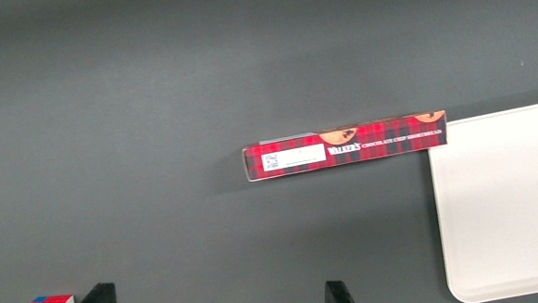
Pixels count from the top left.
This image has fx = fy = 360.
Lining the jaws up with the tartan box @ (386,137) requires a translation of eighteen centimetres to the right and four centimetres up.
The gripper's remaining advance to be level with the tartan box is twenty-six centimetres.
